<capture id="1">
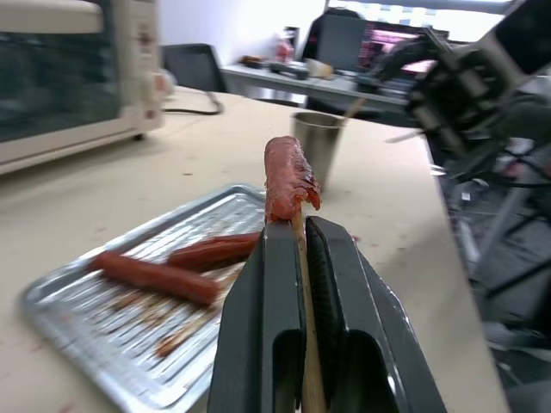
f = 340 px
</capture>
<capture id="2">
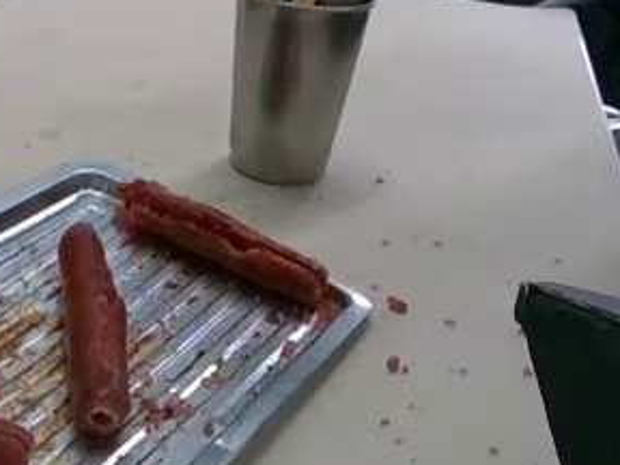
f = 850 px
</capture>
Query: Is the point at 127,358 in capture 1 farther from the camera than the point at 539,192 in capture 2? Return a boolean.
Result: false
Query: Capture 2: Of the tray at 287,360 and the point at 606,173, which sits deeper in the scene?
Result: the point at 606,173
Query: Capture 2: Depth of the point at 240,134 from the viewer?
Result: 40.6 centimetres
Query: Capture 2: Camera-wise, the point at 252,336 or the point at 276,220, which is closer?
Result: the point at 252,336
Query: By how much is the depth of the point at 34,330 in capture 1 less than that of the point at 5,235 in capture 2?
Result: 11.9 centimetres
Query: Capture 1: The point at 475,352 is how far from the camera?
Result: 22.0 centimetres
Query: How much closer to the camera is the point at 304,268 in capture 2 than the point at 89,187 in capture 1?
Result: 6.0 centimetres
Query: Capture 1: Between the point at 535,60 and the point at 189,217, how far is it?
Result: 29.4 centimetres
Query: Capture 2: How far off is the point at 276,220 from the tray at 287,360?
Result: 10.7 centimetres
